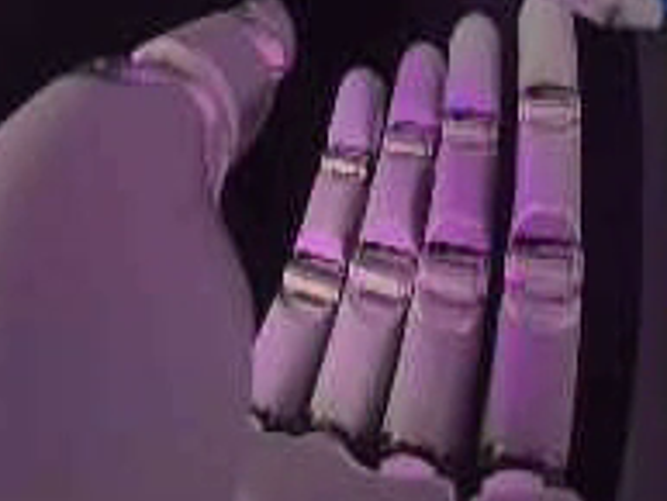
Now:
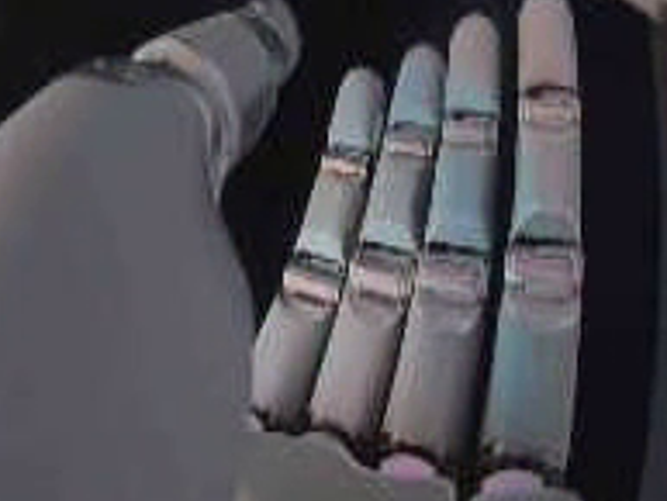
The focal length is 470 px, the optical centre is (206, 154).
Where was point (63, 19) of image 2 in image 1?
[60, 2]
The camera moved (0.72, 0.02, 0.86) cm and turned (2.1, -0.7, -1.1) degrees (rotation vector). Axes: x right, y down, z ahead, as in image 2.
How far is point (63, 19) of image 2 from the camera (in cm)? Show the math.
In image 1: (60, 2)
Lens distortion: too large to triangulate
Depth by eye: about 84.4 cm
